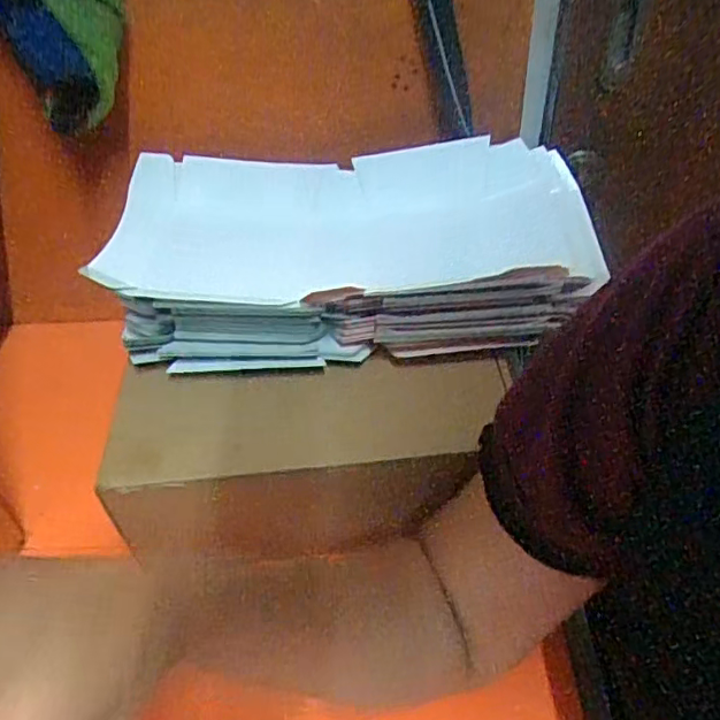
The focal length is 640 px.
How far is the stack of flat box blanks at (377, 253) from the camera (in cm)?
46.9
